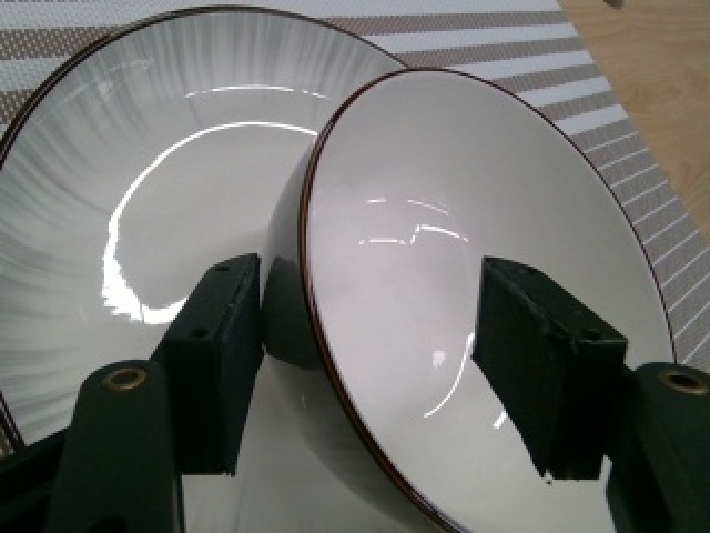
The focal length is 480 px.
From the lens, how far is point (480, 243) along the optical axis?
0.164 m

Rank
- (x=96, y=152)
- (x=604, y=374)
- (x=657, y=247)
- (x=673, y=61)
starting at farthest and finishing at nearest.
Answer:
1. (x=673, y=61)
2. (x=657, y=247)
3. (x=96, y=152)
4. (x=604, y=374)

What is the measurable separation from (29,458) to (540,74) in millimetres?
321

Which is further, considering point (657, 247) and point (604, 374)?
point (657, 247)

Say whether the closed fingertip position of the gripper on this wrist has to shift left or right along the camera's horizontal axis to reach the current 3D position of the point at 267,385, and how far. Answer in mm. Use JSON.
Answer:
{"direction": "left", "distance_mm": 30}

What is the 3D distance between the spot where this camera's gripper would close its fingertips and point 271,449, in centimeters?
6.1

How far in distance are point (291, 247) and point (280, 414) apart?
86 mm

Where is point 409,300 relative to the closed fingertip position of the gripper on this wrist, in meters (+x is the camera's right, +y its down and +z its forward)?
(0.015, 0.004, 0.048)

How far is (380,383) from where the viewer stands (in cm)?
15.3

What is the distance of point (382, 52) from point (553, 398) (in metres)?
0.152

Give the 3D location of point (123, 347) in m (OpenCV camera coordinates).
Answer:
(-0.064, 0.022, 0.129)

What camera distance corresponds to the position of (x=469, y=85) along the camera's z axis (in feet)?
0.398

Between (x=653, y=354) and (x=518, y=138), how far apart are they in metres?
0.067

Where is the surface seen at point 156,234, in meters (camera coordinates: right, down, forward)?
(-0.061, -0.010, 0.145)

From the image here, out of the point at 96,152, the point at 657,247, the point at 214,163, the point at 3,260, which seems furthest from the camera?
the point at 657,247

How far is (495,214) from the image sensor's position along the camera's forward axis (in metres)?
0.159

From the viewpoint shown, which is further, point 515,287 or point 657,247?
point 657,247

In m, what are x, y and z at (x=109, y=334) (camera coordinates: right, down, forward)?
(-0.067, 0.018, 0.127)

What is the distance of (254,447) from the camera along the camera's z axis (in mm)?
139

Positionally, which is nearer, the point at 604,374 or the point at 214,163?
the point at 604,374

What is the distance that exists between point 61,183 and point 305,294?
0.305ft

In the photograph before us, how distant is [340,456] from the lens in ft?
0.276

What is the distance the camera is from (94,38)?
0.163 m

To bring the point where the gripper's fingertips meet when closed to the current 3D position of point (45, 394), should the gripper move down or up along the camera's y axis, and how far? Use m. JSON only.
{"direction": "down", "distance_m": 0.021}

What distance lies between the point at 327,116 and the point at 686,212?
0.894 feet

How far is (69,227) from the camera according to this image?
126 millimetres

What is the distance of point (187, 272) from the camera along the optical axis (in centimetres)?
14.7
